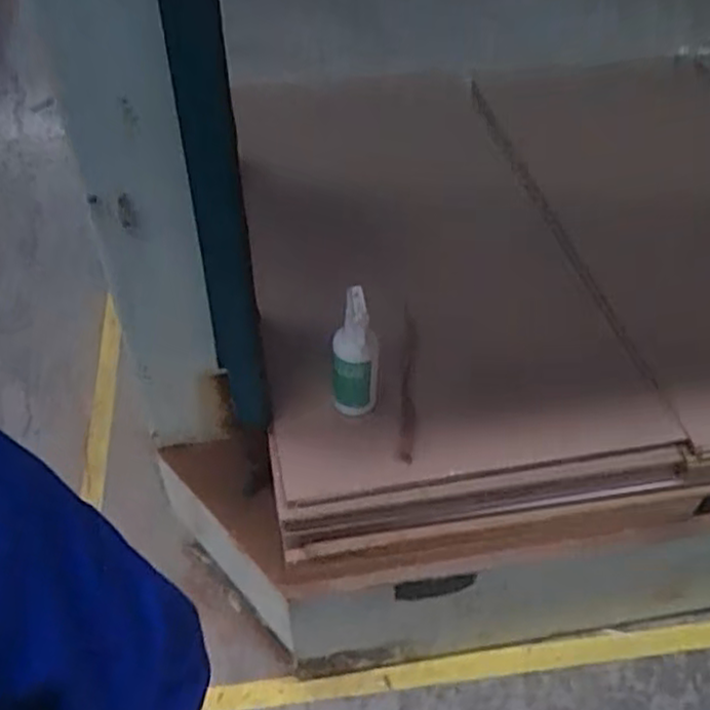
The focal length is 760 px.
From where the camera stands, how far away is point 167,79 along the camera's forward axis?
2.791ft

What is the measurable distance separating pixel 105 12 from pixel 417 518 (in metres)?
0.770

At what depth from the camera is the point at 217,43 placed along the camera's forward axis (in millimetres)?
759

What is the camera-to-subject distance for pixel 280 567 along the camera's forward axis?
1.187 metres

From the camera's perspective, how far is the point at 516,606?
1.288m

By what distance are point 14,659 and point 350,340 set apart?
0.796 m

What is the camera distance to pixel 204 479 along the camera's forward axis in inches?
51.82

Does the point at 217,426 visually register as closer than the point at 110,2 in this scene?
No

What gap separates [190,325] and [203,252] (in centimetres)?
15.0

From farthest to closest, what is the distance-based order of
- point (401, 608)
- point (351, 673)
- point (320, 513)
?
point (351, 673)
point (401, 608)
point (320, 513)

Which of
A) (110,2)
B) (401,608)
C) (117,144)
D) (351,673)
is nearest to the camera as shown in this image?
(110,2)

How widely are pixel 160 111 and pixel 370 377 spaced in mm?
444

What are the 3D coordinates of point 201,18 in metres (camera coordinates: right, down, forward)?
(-0.149, -0.326, 0.736)

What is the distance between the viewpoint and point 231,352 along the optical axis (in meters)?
1.177

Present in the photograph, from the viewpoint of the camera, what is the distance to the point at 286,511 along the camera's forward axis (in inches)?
42.35

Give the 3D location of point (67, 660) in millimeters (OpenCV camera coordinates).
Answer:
(-104, 110, 274)

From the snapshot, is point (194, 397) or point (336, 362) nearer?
point (336, 362)

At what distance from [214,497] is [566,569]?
61.0 centimetres

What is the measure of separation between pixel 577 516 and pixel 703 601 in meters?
0.493

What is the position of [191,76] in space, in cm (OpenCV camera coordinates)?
(-17.7, -30.1, 81.9)

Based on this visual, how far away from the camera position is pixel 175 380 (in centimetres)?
123.4

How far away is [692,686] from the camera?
4.591 feet

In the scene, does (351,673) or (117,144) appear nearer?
(117,144)
